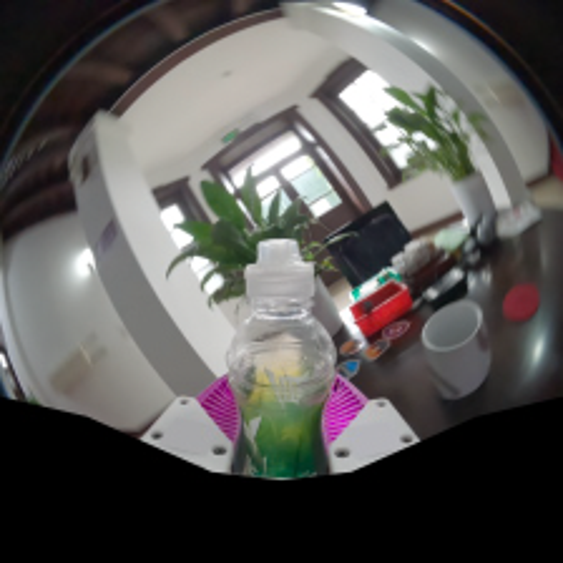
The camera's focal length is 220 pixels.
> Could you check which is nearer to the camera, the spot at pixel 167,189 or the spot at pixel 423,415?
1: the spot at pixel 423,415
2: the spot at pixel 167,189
1: the spot at pixel 423,415
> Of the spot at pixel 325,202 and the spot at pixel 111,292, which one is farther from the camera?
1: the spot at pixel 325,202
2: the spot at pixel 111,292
1: the spot at pixel 325,202
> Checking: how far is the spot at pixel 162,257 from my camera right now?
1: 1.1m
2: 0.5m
1: 1.1m
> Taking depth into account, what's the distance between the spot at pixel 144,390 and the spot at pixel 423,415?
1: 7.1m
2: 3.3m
2: 3.3m
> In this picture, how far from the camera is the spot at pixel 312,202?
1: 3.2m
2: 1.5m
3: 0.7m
1: 3.2m
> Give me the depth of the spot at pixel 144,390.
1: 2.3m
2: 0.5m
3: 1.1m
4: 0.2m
1: 2.3m
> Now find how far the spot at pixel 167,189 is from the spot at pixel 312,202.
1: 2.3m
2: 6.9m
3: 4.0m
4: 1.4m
1: 2.3m
